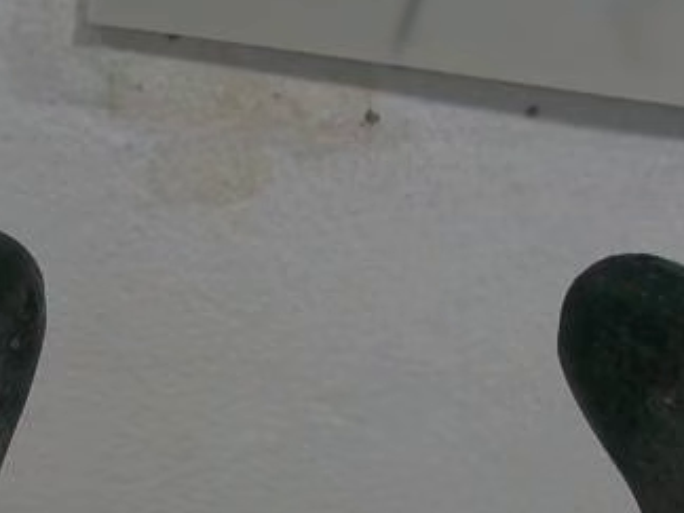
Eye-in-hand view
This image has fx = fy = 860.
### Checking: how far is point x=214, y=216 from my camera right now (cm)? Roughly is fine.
The depth is 27 centimetres.

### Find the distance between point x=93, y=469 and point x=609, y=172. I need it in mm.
Just about 212 millimetres.

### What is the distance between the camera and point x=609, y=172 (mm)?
Looks like 293 millimetres.

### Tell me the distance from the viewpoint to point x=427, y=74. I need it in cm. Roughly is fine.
Around 26 centimetres.

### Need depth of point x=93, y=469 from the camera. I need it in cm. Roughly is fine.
Close to 31 centimetres.

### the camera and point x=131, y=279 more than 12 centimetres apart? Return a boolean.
true

